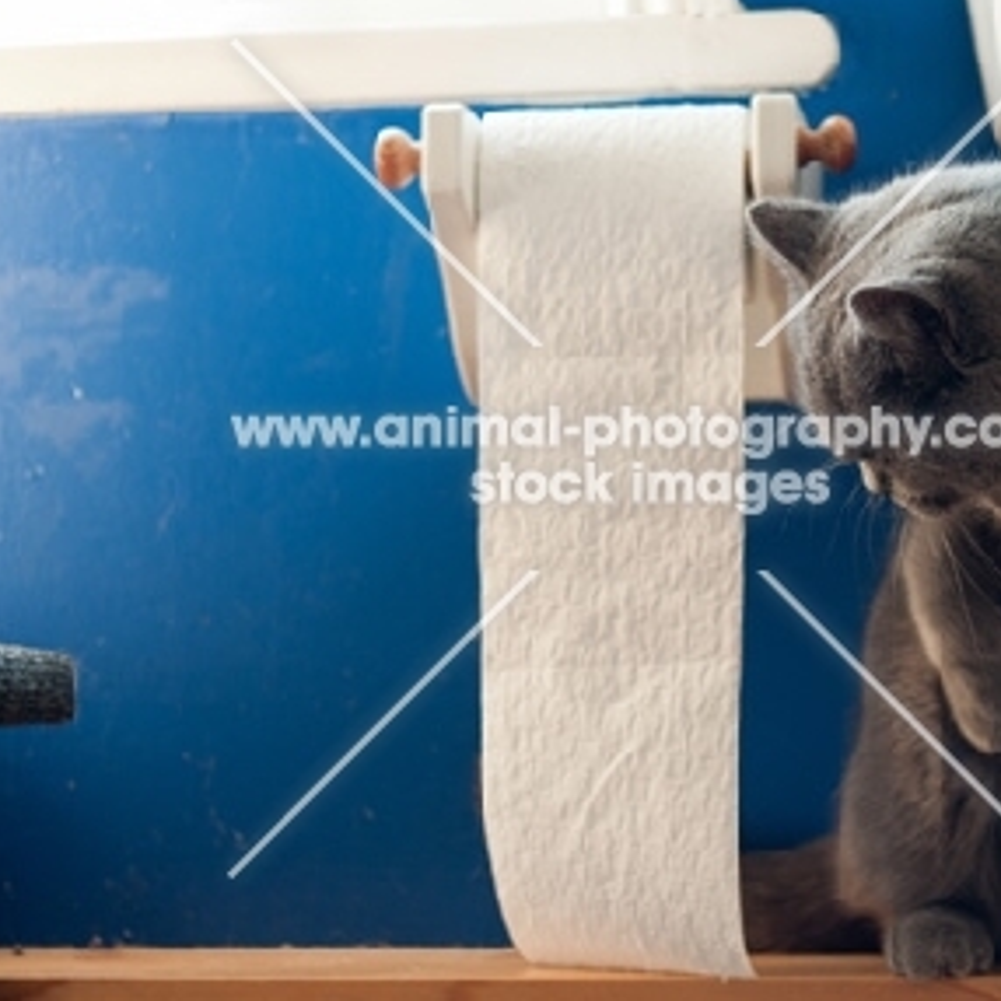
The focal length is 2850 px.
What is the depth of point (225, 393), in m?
1.424
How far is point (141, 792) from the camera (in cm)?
139.8
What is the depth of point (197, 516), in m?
1.416
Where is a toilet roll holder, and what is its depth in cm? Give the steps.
Position in the image: (764, 180)
Opposite edges: (383, 183), (817, 197)
Size in pixels = √((817 - 383)² + (197 - 183)²) = 434 px
Actual size ≈ 18.4 cm
Distance = focal length · actual size / size in pixels = 2850 · 18.4 / 434 = 120.8 cm
